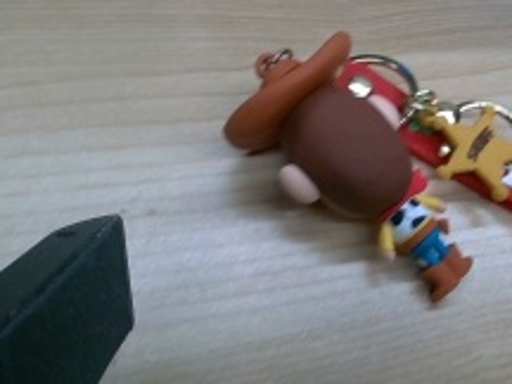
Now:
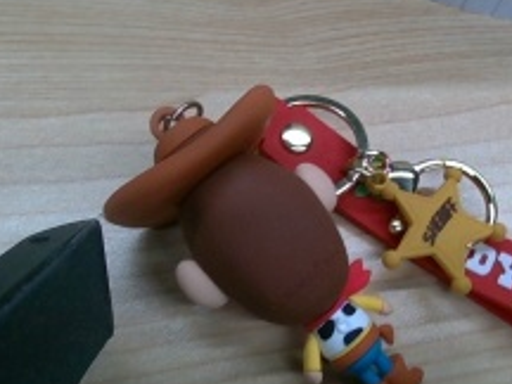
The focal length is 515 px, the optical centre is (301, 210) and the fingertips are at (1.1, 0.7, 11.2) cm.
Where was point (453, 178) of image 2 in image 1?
[489, 113]
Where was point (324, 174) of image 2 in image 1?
[389, 103]
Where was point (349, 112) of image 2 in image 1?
[401, 66]
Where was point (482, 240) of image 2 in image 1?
out of view
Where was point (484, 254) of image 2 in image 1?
out of view
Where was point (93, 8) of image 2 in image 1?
out of view
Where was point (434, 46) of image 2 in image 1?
[465, 21]
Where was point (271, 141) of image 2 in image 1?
[341, 87]
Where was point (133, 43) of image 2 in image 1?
[222, 21]
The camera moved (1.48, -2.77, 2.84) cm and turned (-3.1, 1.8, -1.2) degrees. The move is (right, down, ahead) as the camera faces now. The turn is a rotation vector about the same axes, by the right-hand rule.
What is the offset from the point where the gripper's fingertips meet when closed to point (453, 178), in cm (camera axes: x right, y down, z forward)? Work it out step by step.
Same point in image 1: (489, 113)
Lens distortion: small
Without the rotation = (489, 113) rotated by (3.1, -1.8, 1.2) degrees = (475, 89)
Parallax in y = 89 - 178 = -89 px
Pixels from centre = 89 - 210 = -121 px
Depth = (focal length * move down - pixels from centre * move ahead) / parallax = (515 * (-2.77) - (-121) * 2.84) / (-89) = (-1426.55 - (-343.64)) / (-89) = -1082.91 / (-89) = 12.2 cm
Right of the camera = (x - centre x) * depth / focal length = (453 - 301) * 12.2 / 515 = 3.6 cm
Down from the camera = (y - centre y) * depth / focal length = (178 - 210) * 12.2 / 515 = -0.8 cm
From the fingertips = (right, down, depth) - fingertips = (3.6, -0.8, 12.2) - (1.1, 0.7, 11.2) = (2.5, -1.5, 1.0) cm
Between the fingers? maybe
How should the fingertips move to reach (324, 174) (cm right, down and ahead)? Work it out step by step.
Same point in image 1: (389, 103)
Lens distortion: small
Without the rotation = (389, 103) rotated by (3.1, -1.8, 1.2) degrees = (376, 76)
Parallax in y = 76 - 174 = -98 px
Pixels from centre = 76 - 210 = -134 px
Depth = (focal length * move down - pixels from centre * move ahead) / parallax = (515 * (-2.77) - (-134) * 2.84) / (-98) = (-1426.55 - (-380.56)) / (-98) = -1045.99 / (-98) = 10.7 cm
Right of the camera = (x - centre x) * depth / focal length = (324 - 301) * 10.7 / 515 = 0.5 cm
Down from the camera = (y - centre y) * depth / focal length = (174 - 210) * 10.7 / 515 = -0.7 cm
From the fingertips = (right, down, depth) - fingertips = (0.5, -0.7, 10.7) - (1.1, 0.7, 11.2) = (-0.6, -1.4, -0.5) cm
Between the fingers? maybe
